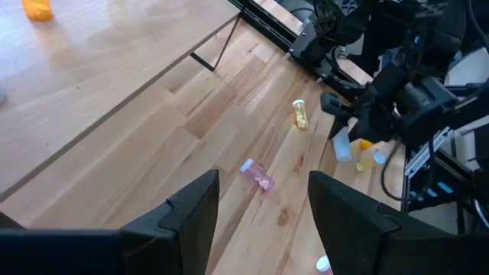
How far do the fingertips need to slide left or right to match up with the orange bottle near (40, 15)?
Probably 222mm left.
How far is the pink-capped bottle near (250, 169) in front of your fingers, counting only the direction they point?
296mm in the pointing direction.
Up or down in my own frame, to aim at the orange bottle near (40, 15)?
The answer is up.
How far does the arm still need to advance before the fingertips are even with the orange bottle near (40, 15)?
That'd be 182mm.
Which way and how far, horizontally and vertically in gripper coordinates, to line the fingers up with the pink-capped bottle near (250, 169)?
Move 4mm left and 142mm down.
